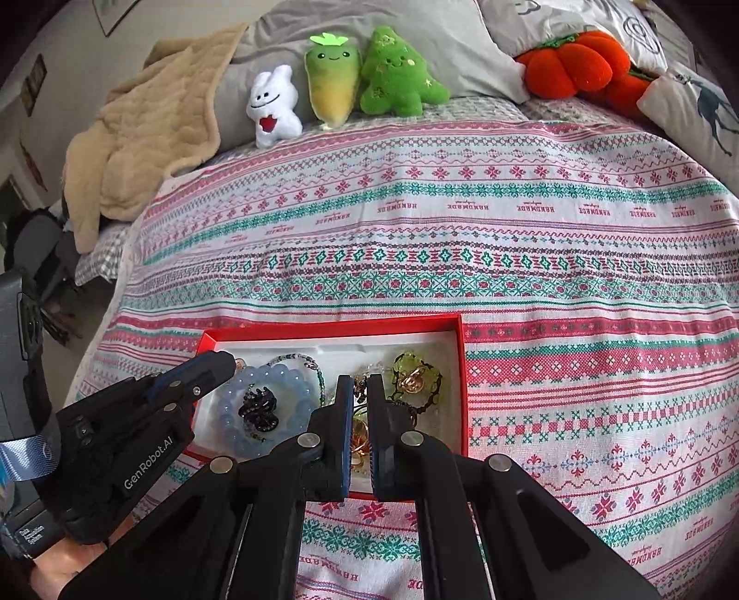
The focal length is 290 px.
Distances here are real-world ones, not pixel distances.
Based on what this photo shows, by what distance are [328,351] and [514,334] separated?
0.415ft

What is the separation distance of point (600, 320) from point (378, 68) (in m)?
0.517

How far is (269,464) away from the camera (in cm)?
6.3

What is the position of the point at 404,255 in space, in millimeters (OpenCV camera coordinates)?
(36, -47, 232)

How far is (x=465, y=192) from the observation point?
258 mm

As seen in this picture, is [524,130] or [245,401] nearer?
[245,401]

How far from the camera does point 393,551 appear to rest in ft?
0.378

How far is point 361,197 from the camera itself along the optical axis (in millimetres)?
294

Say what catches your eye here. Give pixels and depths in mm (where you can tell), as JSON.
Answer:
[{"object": "red box", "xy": [455, 369], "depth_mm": 139}, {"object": "yellow-green beaded bracelet", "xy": [414, 369]}]

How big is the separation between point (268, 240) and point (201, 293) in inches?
3.86

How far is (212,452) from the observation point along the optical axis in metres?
0.152

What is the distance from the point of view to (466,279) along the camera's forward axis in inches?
7.96

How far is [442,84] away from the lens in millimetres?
433

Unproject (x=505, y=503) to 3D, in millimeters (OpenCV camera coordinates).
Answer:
(33, 44, 48)

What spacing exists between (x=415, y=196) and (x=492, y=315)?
148 millimetres

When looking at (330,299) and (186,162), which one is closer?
(330,299)

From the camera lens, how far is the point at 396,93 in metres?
0.397

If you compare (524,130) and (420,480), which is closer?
(420,480)
